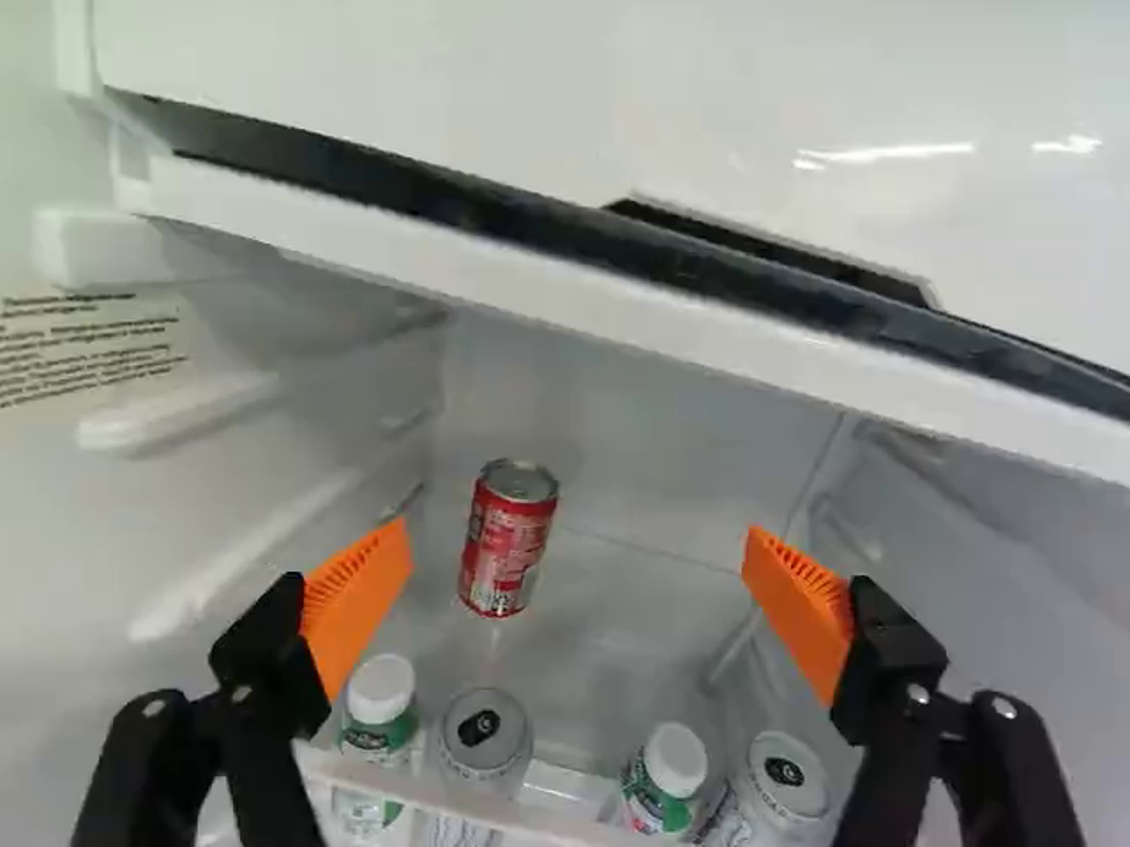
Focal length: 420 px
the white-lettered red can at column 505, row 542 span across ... 0.054 meters
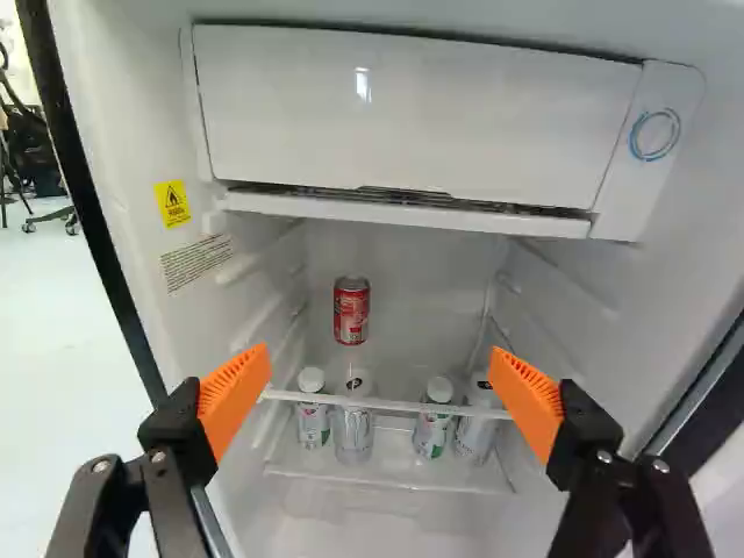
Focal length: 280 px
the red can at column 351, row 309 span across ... 0.054 meters
